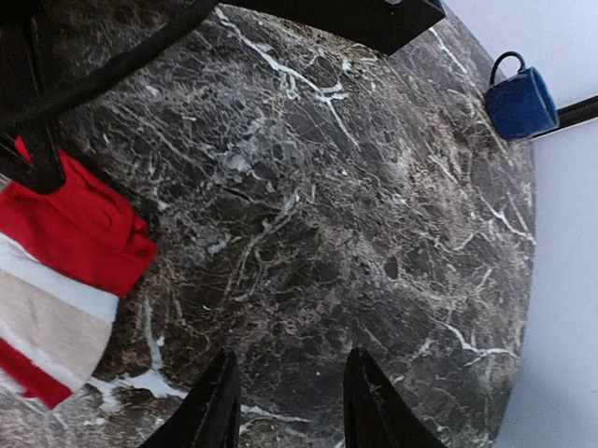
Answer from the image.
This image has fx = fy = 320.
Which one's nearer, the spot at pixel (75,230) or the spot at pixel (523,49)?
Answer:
The spot at pixel (75,230)
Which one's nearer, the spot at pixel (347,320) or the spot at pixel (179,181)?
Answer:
The spot at pixel (179,181)
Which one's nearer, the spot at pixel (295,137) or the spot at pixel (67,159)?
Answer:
The spot at pixel (67,159)
